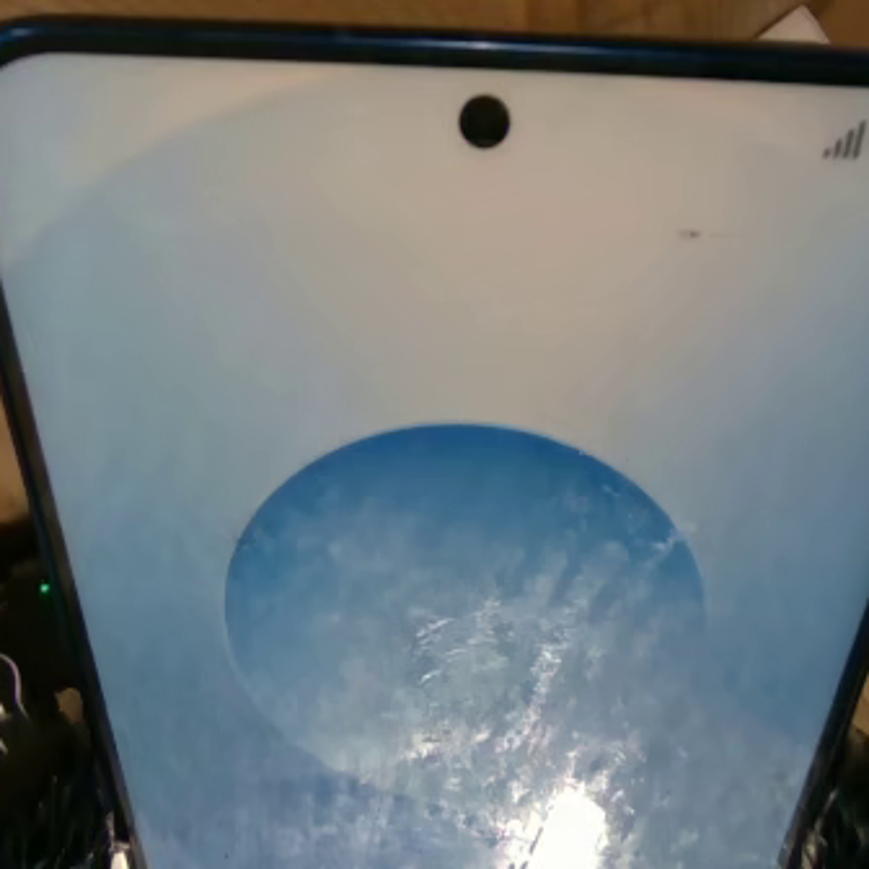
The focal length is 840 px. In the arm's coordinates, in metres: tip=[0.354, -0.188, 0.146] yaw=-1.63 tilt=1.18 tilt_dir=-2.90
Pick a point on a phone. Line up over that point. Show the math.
Phone: at (490, 319)
Going straight down, the gripper lands at: (461, 763)
Offset right in the picture: about 0.028 m
Offset up in the picture: about 0.034 m
Picture right, in the arm's axes = (cos(yaw), sin(yaw)) = (cos(-1.63), sin(-1.63)) = (-0.059, -0.998)
Picture up, in the arm's axes = (-sin(yaw), cos(yaw)) = (0.998, -0.059)
Move = offset right * picture right + offset up * picture up = 0.028 * (-0.059, -0.998) + 0.034 * (0.998, -0.059) = (0.032, -0.030) m
New position = tip + move = (0.354, -0.188) + (0.032, -0.030) = (0.386, -0.218) m
Length of the move = sqrt(0.032^2 + (-0.030)^2) = 0.044 m
Lined up before the move (within 0.02 m)? 0.044 >= 0.02, so no
